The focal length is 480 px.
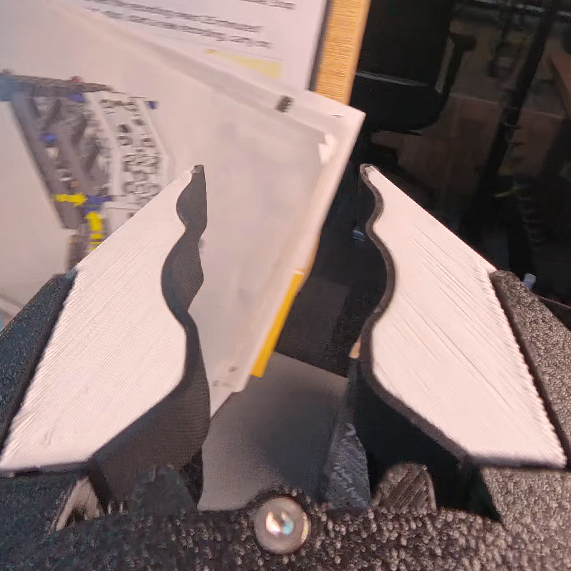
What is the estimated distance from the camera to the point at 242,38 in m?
0.189

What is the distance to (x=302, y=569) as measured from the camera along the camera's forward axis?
0.177 ft

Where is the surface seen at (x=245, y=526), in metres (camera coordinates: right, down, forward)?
(-0.004, 0.025, 0.056)

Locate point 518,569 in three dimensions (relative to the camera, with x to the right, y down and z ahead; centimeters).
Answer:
(2.4, 2.8, 5.3)

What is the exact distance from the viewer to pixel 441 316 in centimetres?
8.6

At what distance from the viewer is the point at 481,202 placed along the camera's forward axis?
180.9 centimetres

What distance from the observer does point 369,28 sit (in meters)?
1.782

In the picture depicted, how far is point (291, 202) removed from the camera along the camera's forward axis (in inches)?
7.96

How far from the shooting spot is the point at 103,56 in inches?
7.69

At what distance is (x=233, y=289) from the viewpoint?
21.5 centimetres

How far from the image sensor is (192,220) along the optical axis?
0.113m
